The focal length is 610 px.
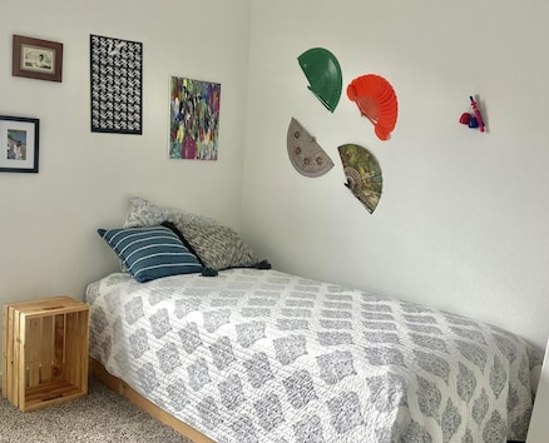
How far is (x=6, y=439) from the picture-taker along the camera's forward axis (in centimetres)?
243

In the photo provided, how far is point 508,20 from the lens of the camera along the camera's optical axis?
2.51 metres

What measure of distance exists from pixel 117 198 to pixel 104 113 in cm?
45

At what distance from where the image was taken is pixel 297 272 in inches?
137

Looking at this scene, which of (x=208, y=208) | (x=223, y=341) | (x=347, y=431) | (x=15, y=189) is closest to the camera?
(x=347, y=431)

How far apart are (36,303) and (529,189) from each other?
2.24 metres

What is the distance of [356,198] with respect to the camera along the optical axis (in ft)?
10.2

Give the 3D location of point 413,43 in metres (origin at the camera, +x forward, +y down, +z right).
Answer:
(2.85, -0.83, 0.65)

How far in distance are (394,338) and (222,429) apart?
2.44ft

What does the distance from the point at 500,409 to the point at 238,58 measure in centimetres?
246

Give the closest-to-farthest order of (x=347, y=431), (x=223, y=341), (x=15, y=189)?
1. (x=347, y=431)
2. (x=223, y=341)
3. (x=15, y=189)

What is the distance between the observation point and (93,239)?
3179 mm

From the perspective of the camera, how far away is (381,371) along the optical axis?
1915 mm

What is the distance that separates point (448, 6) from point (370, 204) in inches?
38.5

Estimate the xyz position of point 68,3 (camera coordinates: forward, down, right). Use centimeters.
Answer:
(295, -105, -99)

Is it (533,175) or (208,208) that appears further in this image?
(208,208)

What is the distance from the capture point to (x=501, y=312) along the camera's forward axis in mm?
2552

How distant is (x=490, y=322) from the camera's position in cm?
259

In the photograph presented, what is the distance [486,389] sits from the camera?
2161 millimetres

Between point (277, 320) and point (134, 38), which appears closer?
point (277, 320)

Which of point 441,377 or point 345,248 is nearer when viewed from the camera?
point 441,377

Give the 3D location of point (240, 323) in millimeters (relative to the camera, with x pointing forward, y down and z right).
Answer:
(2354, 397, -134)

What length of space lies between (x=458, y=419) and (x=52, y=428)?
1651 mm
